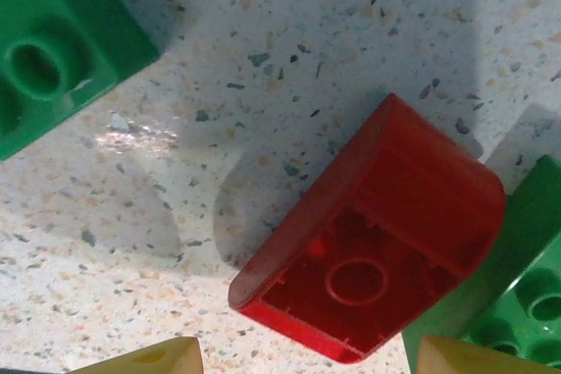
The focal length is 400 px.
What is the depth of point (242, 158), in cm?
9.2
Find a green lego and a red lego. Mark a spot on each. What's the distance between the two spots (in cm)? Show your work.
Green lego: pixel (58, 41), depth ≈ 6.0 cm
Red lego: pixel (398, 220), depth ≈ 7.4 cm
Difference in the image plane ≈ 6.1 cm
Depth difference = 7.4 - 6.0 = 1.4 cm
Straight-line distance = sqrt(difference in the image plane^2 + depth difference^2) = sqrt(6.1^2 + 1.4^2) = 6.3 cm
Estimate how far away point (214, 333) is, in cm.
12.3
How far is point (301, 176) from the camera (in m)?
0.094
